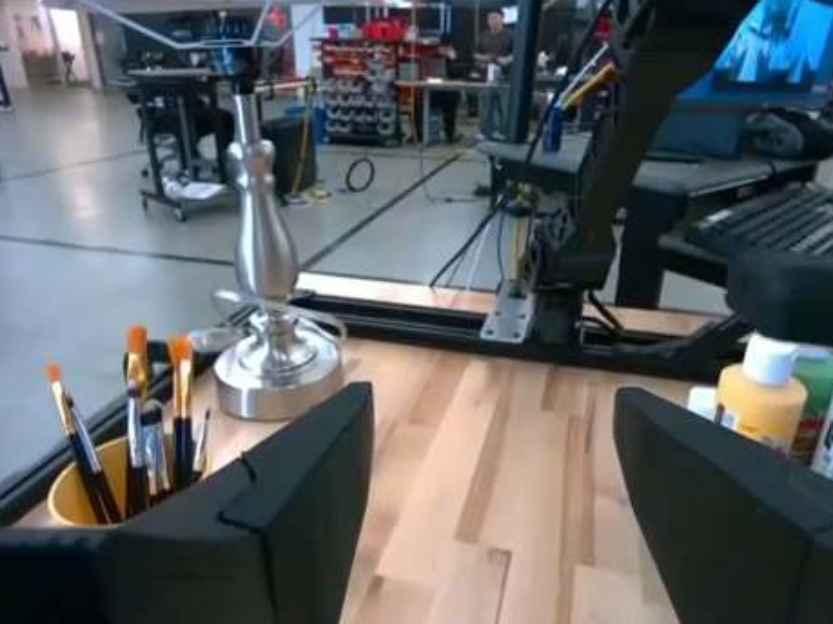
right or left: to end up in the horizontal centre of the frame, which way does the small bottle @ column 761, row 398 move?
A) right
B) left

B)

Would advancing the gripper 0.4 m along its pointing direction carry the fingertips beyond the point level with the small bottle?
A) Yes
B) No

A)

